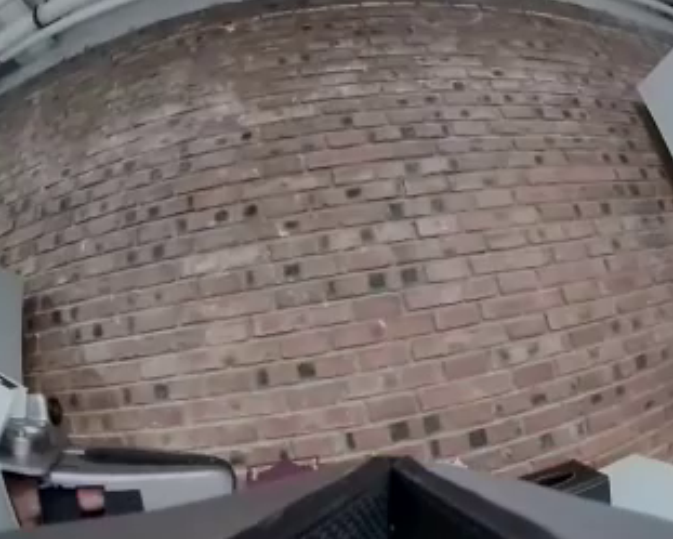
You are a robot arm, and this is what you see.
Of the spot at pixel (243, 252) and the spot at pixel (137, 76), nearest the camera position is the spot at pixel (243, 252).
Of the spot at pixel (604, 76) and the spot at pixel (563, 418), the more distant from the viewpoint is the spot at pixel (604, 76).
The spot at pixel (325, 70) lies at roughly 98.0 centimeters from the camera.
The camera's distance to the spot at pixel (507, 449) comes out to 63.2 centimeters.
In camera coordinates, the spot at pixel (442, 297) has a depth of 75.0 centimeters.
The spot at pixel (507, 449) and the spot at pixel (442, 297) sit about 40.3 centimeters from each other.
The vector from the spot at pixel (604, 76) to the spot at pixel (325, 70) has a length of 108.4 centimeters.
